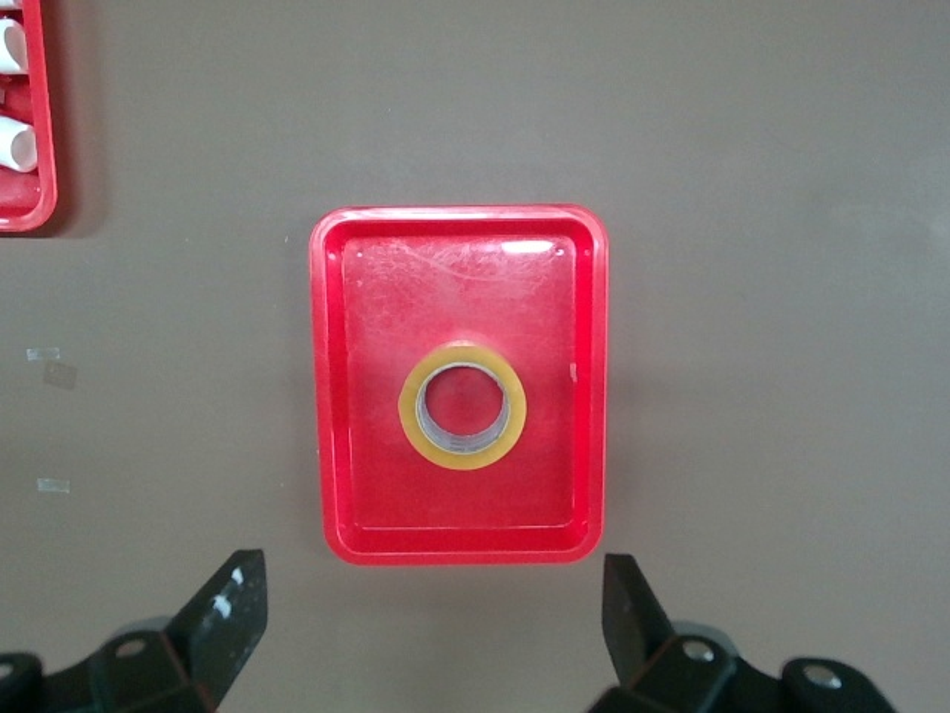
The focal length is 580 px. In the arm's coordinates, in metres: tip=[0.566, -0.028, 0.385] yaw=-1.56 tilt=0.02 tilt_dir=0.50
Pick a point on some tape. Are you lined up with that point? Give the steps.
Tape: at (462, 407)
Where the gripper would land: (466, 379)
Gap right in the picture ≈ -0.005 m
Gap up in the picture ≈ -0.028 m
Picture right, in the arm's axes = (cos(yaw), sin(yaw)) = (cos(-1.56), sin(-1.56)) = (0.011, -1.000)
Picture up, in the arm's axes = (-sin(yaw), cos(yaw)) = (1.000, 0.011)
Move = gap right * picture right + gap up * picture up = -0.005 * (0.011, -1.000) + (-0.028) * (1.000, 0.011) = (-0.028, 0.005) m
New position = tip + move = (0.566, -0.028) + (-0.028, 0.005) = (0.538, -0.023) m
Length of the move = sqrt((-0.028)^2 + 0.005^2) = 0.028 m
Lined up (within 0.02 m)? 0.028 >= 0.02, so no
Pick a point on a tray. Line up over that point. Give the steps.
Tray: at (465, 519)
Where the gripper would land: (466, 379)
Gap right in the picture ≈ -0.005 m
Gap up in the picture ≈ -0.141 m
Picture right, in the arm's axes = (cos(yaw), sin(yaw)) = (cos(-1.56), sin(-1.56)) = (0.011, -1.000)
Picture up, in the arm's axes = (-sin(yaw), cos(yaw)) = (1.000, 0.011)
Move = gap right * picture right + gap up * picture up = -0.005 * (0.011, -1.000) + (-0.141) * (1.000, 0.011) = (-0.141, 0.003) m
New position = tip + move = (0.566, -0.028) + (-0.141, 0.003) = (0.425, -0.025) m
Length of the move = sqrt((-0.141)^2 + 0.003^2) = 0.141 m
Lined up to begin with (within 0.02 m)? 0.141 >= 0.02, so no
